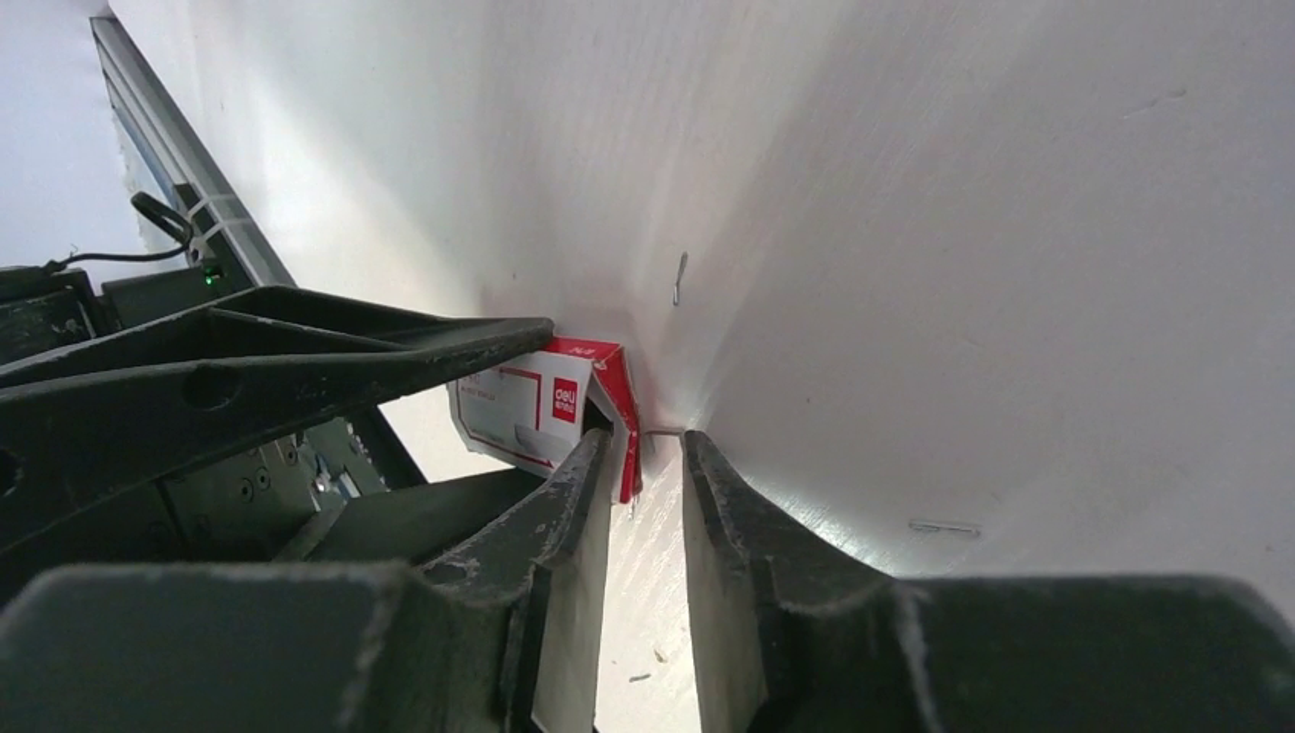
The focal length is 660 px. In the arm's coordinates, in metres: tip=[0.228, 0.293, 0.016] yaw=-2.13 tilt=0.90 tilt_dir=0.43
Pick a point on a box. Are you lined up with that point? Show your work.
Box: pixel (519, 405)
Spot straight below the gripper: (676, 426)
Gap right in the image ≈ -0.040 m
Gap up in the image ≈ -0.004 m
Image right, in the arm's axes = (cos(yaw), sin(yaw)) = (cos(-2.13), sin(-2.13)) = (-0.531, -0.848)
Image up, in the arm's axes = (-sin(yaw), cos(yaw)) = (0.848, -0.531)
Move = gap right × image right + gap up × image up = -0.040 × (-0.531, -0.848) + (-0.004) × (0.848, -0.531) = (0.018, 0.036) m
Goal = tip + move = (0.228, 0.293) + (0.018, 0.036) = (0.246, 0.329) m
Distance to move = √(0.018² + 0.036²) = 0.040 m
Lined up (within 0.02 m)? 0.040 ≥ 0.02, so no
